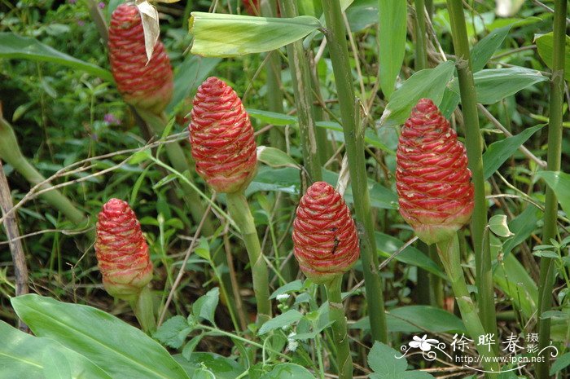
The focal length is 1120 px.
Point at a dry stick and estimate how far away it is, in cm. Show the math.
Position in the image: (184, 264)
Endpoints: (158, 324), (213, 196)
Apparent span = sqrt((213 - 158)^2 + (324 - 196)^2) = 139 px
True span ≈ 12.4 cm
Depth = focal length * true span / apparent span = 1120 * 12.4 / 139 = 99.9 cm
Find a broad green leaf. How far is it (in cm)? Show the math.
Position in the image: (245, 33)
Endpoints: (195, 37), (320, 25)
Apparent span = sqrt((320 - 195)^2 + (37 - 25)^2) = 126 px
True span ≈ 8.9 cm
Depth = focal length * true span / apparent span = 1120 * 8.9 / 126 = 79.1 cm
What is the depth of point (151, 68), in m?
1.064
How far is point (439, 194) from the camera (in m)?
0.760
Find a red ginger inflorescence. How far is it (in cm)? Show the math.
Position in the image: (433, 175)
Endpoints: (422, 99), (441, 240)
Apparent span = sqrt((441 - 422)^2 + (240 - 99)^2) = 142 px
True span ≈ 9.7 cm
Depth = focal length * true span / apparent span = 1120 * 9.7 / 142 = 76.5 cm
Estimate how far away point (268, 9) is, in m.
1.107
